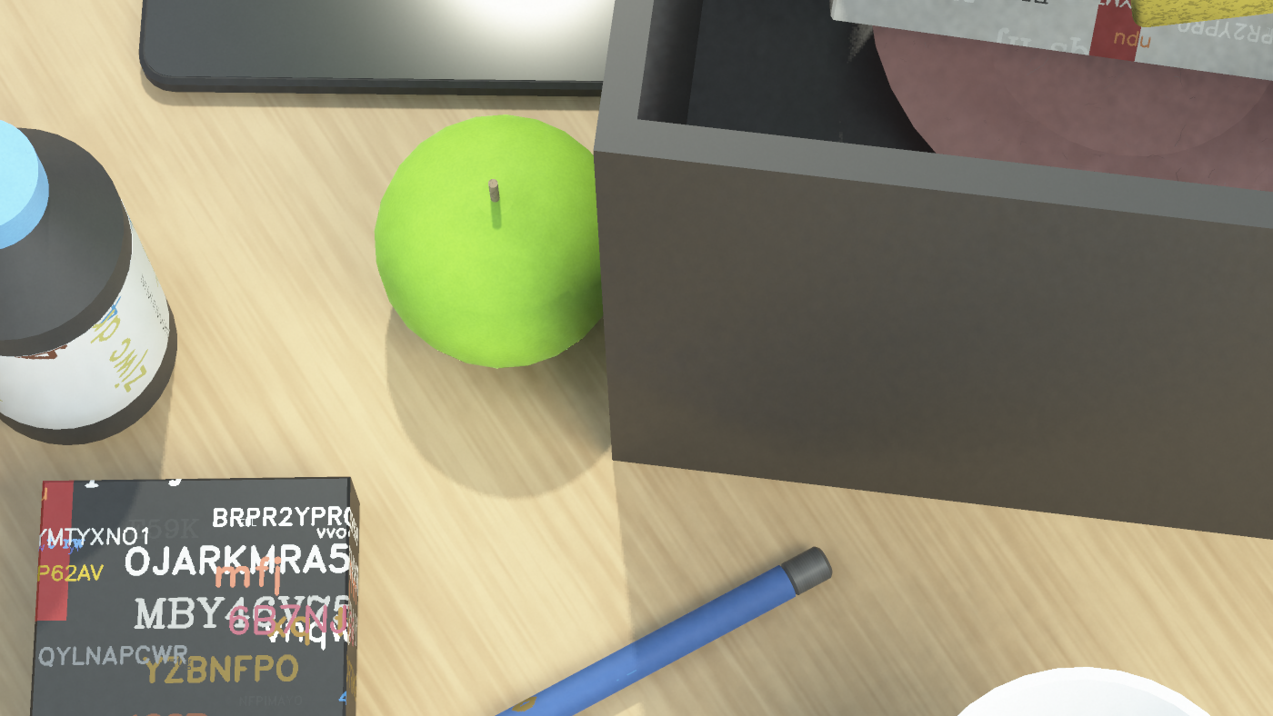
the point at [1185, 545] distance to camera (inches): 33
sensor-to-point at [672, 9] distance (inches): 28
range the point at [1012, 29] to the point at [1125, 529] (inches): 6
the point at [147, 639] camera distance (inches): 31
